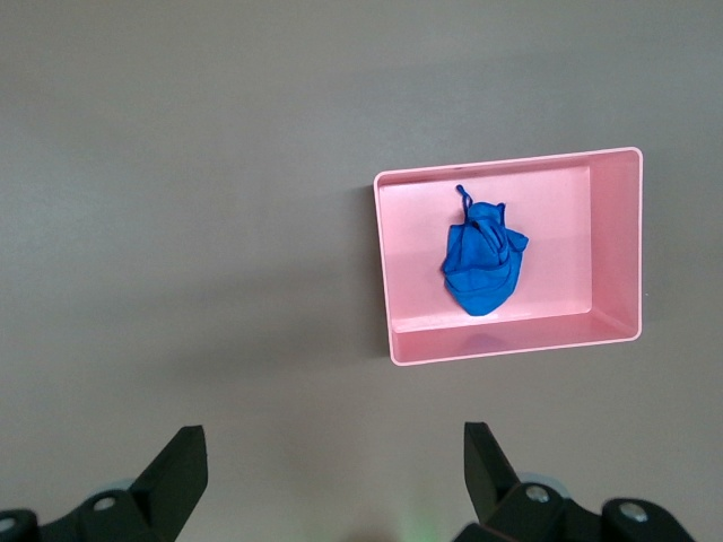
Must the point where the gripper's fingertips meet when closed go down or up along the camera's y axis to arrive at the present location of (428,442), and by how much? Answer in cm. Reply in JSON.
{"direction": "down", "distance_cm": 20.4}

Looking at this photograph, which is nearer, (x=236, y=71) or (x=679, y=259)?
(x=236, y=71)

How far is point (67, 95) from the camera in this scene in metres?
0.581

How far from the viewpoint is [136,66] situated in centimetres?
57.6

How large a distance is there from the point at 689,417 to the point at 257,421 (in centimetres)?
67.6

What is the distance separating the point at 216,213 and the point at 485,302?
39.8 cm

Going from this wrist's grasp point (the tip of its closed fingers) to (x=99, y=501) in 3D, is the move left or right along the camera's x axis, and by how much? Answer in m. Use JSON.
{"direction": "left", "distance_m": 0.052}

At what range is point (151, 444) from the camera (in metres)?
0.672

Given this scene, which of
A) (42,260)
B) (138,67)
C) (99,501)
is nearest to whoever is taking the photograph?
(99,501)

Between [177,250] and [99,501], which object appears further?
[177,250]

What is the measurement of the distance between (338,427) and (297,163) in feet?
1.310

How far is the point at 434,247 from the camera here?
0.627 meters

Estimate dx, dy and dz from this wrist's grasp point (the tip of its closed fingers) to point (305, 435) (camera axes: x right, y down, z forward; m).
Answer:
(-0.080, 0.192, 0.510)

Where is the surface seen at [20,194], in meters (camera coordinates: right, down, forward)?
(-0.478, -0.109, 0.602)

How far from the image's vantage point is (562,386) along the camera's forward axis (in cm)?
66.7

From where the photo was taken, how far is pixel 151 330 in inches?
25.20

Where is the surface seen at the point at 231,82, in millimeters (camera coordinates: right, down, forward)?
(-178, -254, 582)

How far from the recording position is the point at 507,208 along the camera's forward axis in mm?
618

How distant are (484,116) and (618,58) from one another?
19.6 cm

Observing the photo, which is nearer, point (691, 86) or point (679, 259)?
point (691, 86)

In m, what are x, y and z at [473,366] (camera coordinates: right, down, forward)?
(0.165, 0.141, 0.659)

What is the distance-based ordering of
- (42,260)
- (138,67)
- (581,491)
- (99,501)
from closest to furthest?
(99,501) → (138,67) → (42,260) → (581,491)

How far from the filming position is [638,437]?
2.246 ft

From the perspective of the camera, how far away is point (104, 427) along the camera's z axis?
666 millimetres

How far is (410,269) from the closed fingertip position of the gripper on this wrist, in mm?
478

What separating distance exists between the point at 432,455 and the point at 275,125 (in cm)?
54.5

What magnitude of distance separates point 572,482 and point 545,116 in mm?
568
